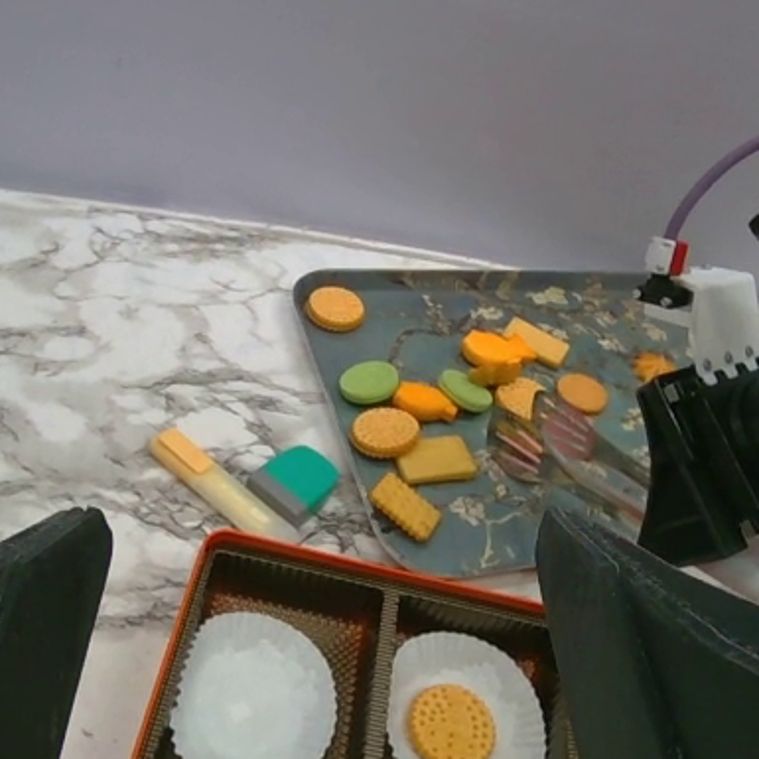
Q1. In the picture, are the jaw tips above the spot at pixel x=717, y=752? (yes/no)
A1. yes

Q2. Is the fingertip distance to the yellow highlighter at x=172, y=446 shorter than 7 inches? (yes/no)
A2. no

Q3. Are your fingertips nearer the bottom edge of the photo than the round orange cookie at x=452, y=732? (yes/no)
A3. no

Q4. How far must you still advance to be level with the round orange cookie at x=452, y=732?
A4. 6.0 centimeters

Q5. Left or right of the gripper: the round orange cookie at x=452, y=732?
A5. right

